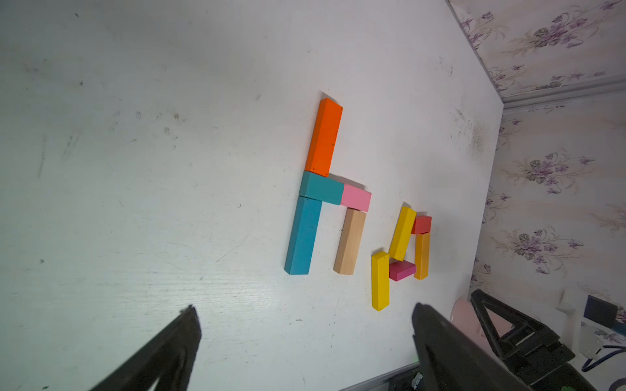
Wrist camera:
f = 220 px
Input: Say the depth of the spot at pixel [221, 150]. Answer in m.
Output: I'd say 0.219 m.
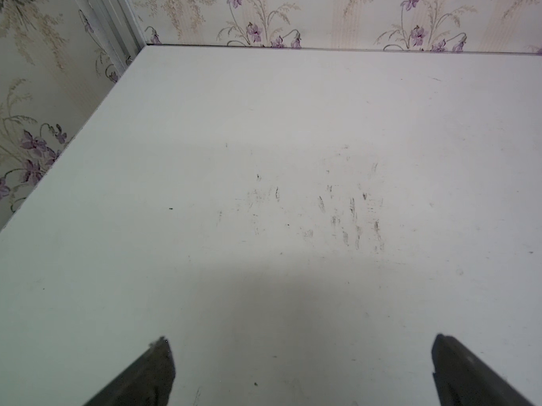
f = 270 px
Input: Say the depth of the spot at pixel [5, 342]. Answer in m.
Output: I'd say 0.195 m.
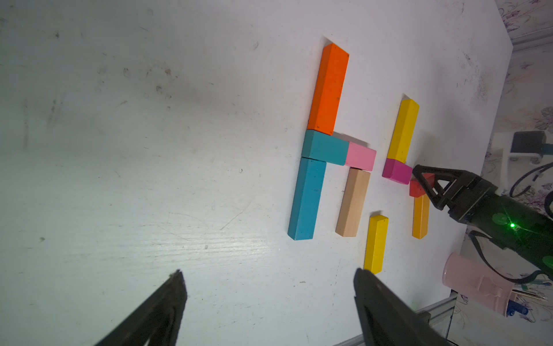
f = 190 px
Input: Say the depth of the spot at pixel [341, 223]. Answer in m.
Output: I'd say 0.270 m.
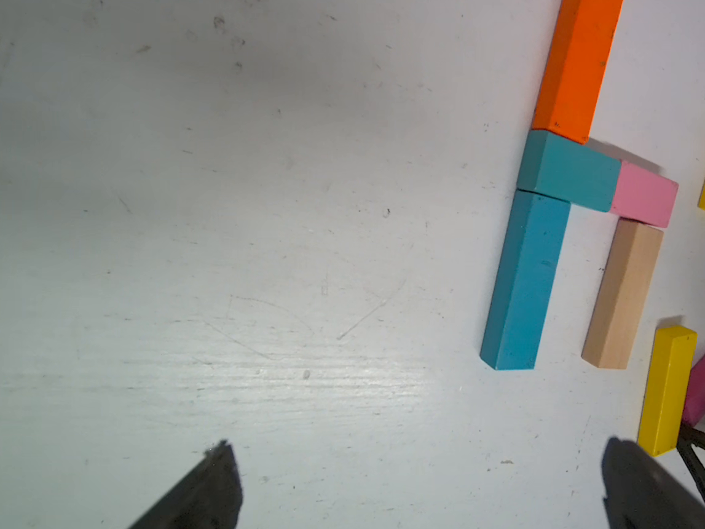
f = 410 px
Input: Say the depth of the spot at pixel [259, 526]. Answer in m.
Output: I'd say 0.206 m.
